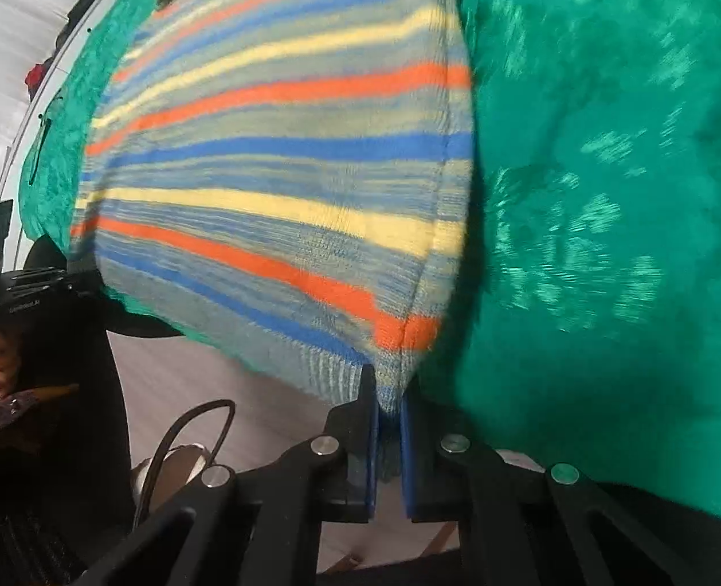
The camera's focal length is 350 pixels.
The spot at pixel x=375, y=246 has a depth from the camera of 10.7cm.
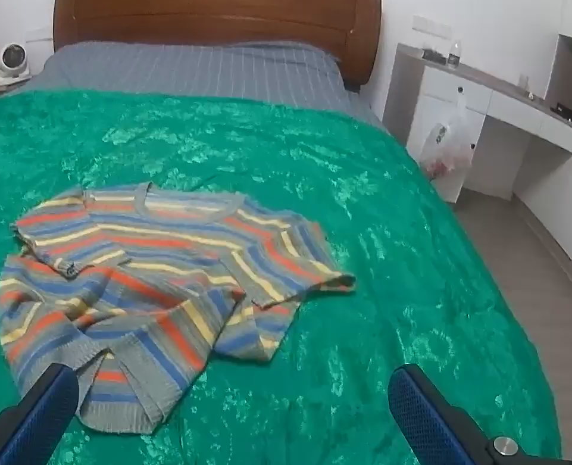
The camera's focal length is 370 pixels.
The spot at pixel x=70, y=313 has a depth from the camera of 34.3cm.
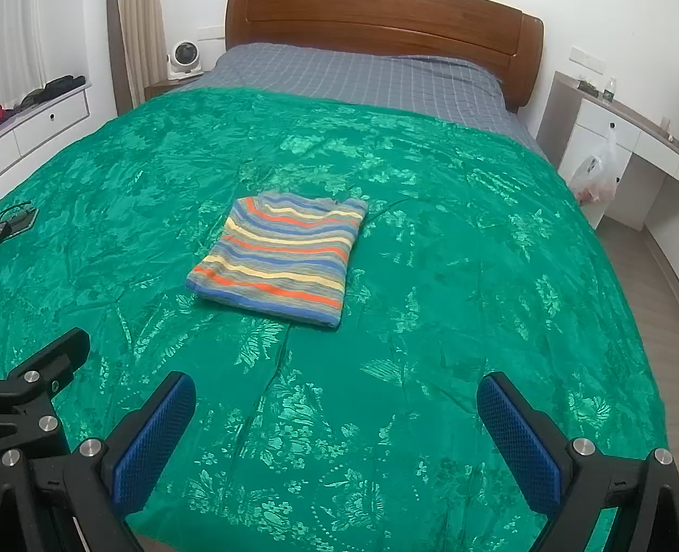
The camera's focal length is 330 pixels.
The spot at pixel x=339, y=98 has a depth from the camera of 113.2cm.
